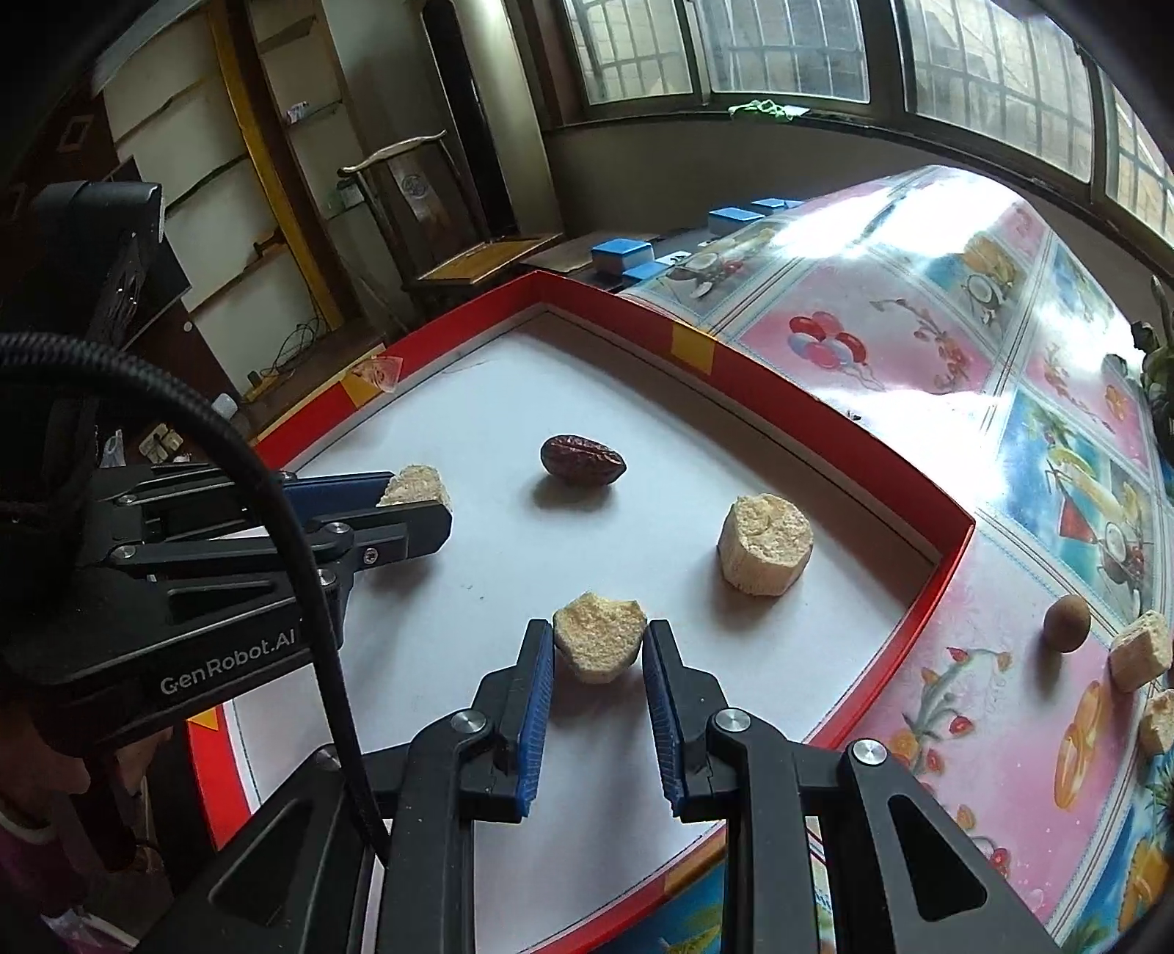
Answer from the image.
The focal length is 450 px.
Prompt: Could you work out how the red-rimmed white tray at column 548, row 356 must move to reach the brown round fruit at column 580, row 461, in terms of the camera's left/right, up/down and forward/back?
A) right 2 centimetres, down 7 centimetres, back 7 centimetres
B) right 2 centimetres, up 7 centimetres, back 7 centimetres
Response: A

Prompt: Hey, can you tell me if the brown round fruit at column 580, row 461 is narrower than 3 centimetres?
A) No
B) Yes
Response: B

